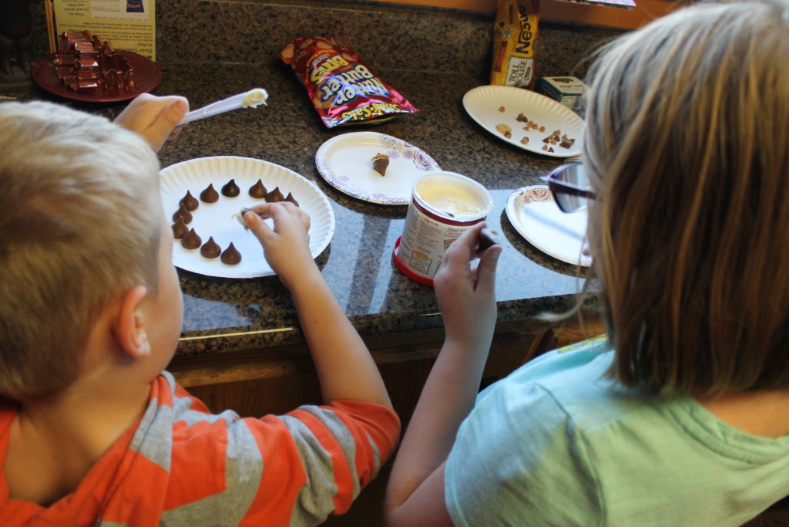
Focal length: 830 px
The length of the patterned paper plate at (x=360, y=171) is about 17.9 cm.
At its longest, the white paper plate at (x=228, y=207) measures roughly 21.4 cm.
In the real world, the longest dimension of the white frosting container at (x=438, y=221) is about 13.7 cm.
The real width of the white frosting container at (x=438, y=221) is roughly 7.1 cm.
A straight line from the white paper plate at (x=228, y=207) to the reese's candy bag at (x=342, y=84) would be 31.3 cm long.
